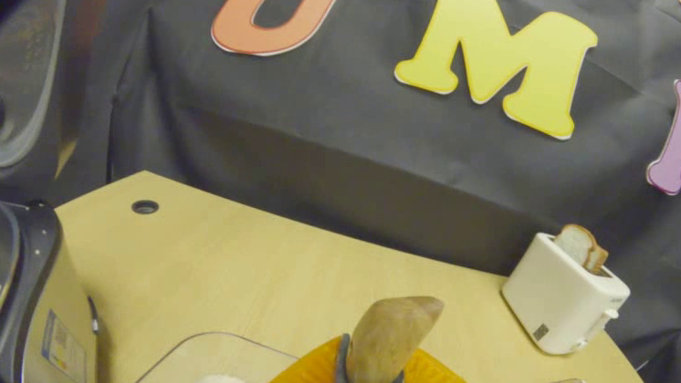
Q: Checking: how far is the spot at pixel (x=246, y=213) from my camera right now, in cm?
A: 55.9 cm.
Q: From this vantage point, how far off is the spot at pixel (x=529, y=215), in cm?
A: 48.6 cm.
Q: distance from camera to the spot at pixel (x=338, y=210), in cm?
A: 59.7 cm.
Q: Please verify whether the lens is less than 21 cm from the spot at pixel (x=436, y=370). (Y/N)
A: Y.
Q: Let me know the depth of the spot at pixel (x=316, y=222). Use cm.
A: 61.9 cm.
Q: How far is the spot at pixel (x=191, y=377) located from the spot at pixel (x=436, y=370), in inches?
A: 8.6 in.
